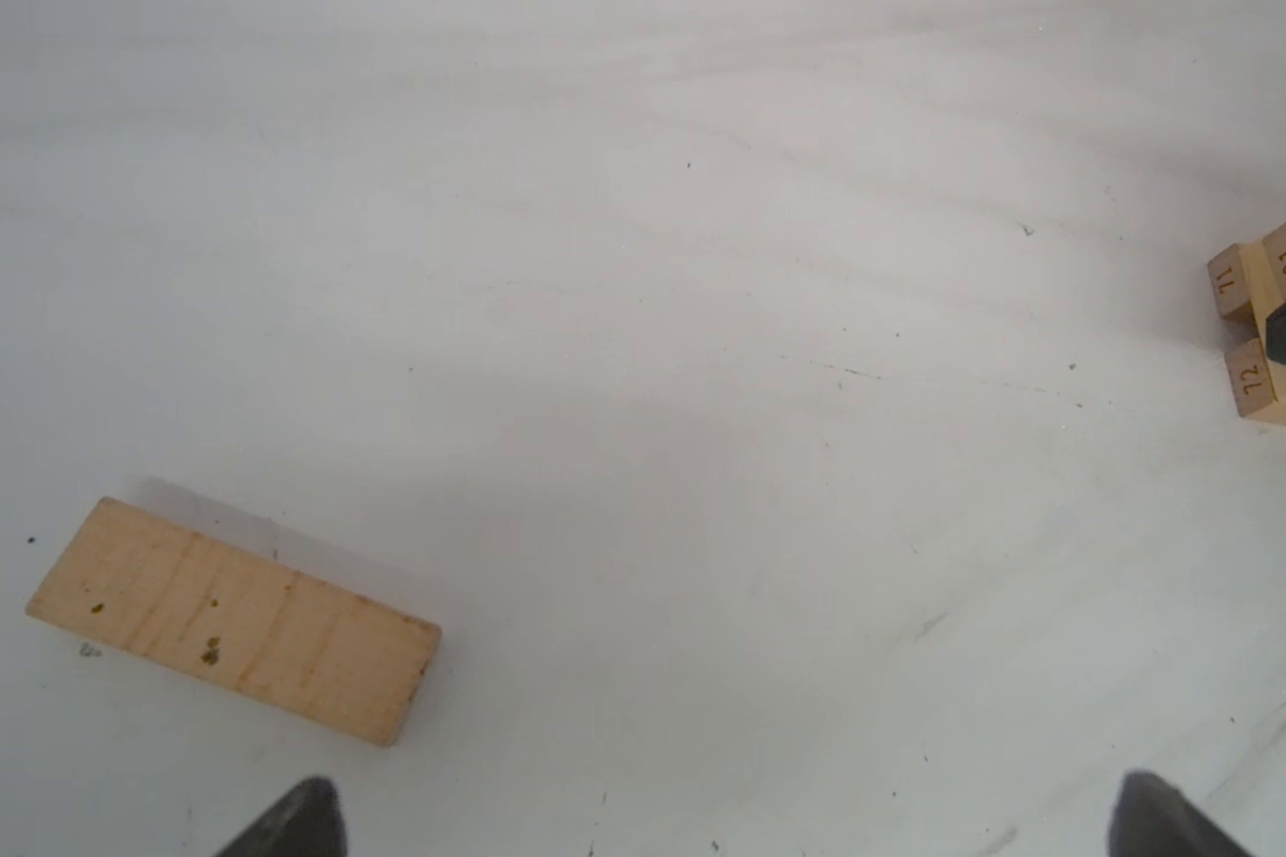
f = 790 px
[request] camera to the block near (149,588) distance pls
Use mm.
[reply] I'd estimate 163 millimetres.
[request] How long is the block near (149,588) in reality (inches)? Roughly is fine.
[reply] My estimate is 3 inches.
